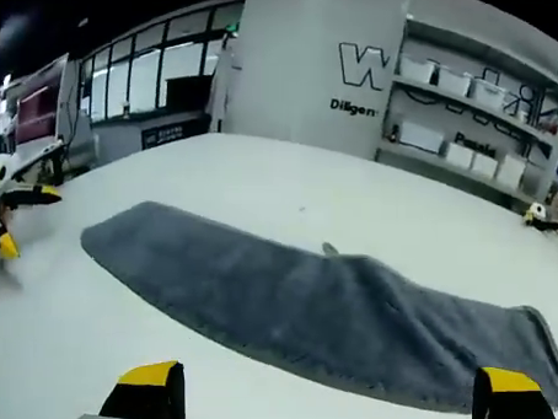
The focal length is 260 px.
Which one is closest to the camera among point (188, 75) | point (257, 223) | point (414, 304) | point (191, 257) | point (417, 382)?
point (417, 382)

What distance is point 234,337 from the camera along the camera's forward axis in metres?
0.21

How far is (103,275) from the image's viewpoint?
0.28m

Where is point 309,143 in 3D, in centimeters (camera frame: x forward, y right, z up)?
(268.5, 29.9, 70.7)

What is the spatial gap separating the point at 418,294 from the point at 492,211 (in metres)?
0.69

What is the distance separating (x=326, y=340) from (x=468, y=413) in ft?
0.53

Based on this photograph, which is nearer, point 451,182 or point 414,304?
point 414,304

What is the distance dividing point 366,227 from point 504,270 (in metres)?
0.30

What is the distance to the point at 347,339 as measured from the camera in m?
0.21

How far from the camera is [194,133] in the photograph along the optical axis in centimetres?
262.5

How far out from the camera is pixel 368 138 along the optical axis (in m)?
2.45

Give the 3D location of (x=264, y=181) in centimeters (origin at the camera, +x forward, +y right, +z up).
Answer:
(61.9, -3.4, 6.8)

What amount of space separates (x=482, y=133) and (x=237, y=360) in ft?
9.06

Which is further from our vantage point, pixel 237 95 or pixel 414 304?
pixel 237 95

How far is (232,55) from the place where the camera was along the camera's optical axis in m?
2.39

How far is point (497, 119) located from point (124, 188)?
2.85 metres

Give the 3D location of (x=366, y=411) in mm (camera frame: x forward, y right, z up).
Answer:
(155, 66, -162)

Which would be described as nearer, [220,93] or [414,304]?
[414,304]

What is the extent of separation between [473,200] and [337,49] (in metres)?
2.19

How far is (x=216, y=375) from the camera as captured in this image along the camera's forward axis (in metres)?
0.18

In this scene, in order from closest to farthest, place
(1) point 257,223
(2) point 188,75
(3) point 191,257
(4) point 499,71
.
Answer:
(3) point 191,257 → (1) point 257,223 → (4) point 499,71 → (2) point 188,75

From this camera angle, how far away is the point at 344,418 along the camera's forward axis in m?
0.15

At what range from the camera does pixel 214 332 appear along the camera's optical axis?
0.22 metres
